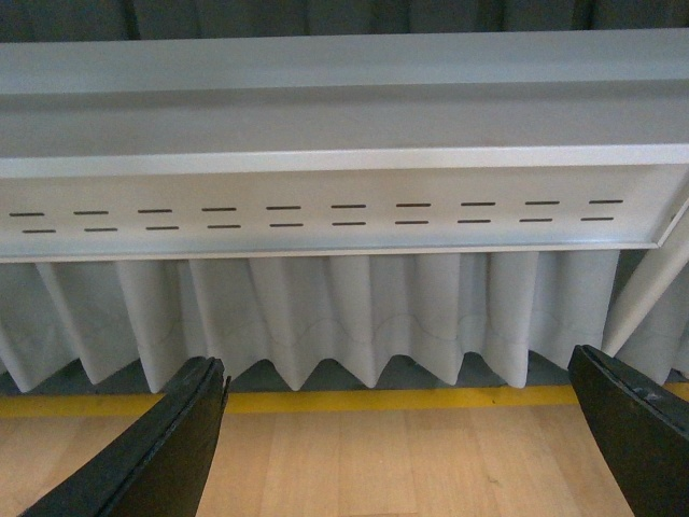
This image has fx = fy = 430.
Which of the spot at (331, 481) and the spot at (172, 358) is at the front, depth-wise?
The spot at (331, 481)
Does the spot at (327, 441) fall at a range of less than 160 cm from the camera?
Yes
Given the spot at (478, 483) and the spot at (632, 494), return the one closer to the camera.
The spot at (632, 494)
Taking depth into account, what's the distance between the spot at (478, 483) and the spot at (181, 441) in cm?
69.8 cm
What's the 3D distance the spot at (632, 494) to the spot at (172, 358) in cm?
80.0 cm
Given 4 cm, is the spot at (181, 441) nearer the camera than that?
No
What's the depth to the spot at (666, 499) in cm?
7.2 cm
